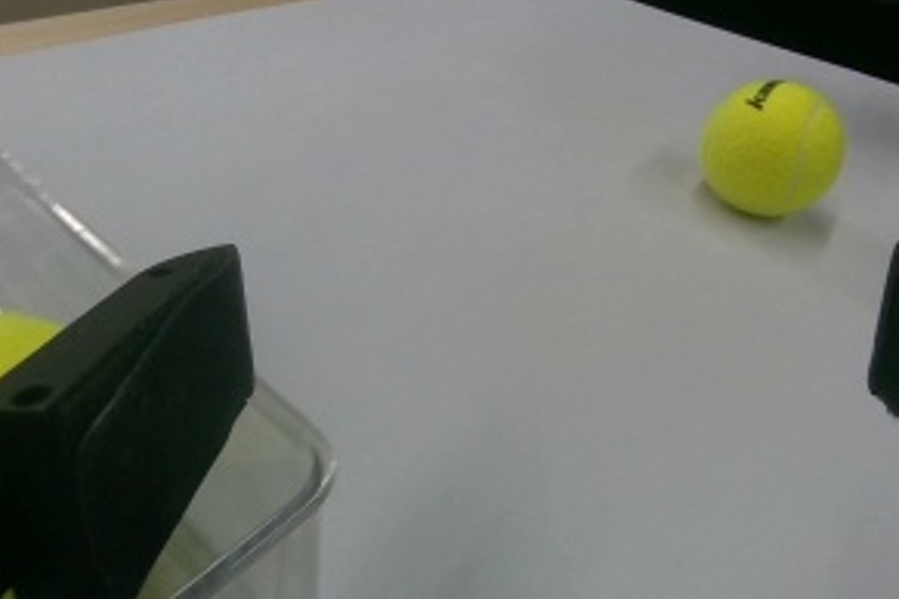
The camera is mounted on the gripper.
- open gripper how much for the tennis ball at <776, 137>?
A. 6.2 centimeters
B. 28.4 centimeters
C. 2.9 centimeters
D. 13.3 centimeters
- A.
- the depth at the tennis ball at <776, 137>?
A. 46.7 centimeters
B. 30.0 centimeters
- B.
